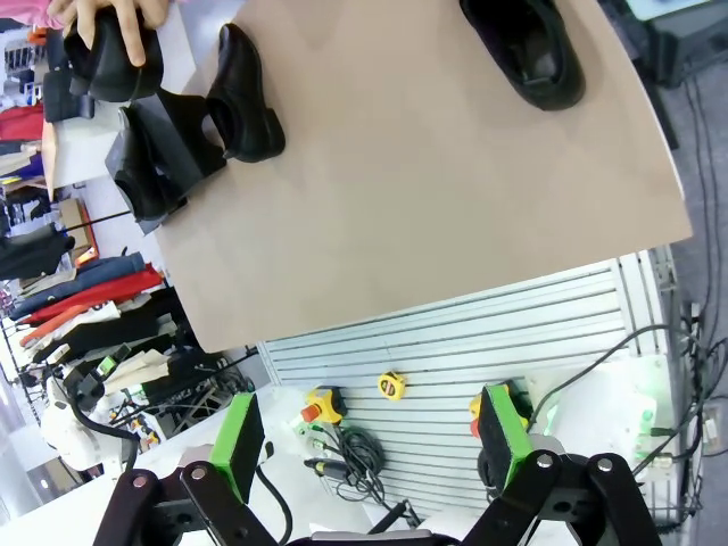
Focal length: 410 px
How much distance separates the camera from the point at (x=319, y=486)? Maybe 122 cm.
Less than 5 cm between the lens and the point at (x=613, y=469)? no
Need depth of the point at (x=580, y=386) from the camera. About 55 cm.
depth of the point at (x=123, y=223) Its depth is about 426 cm.
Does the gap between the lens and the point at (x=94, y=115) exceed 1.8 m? yes
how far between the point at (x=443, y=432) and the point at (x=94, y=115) It's about 355 cm.
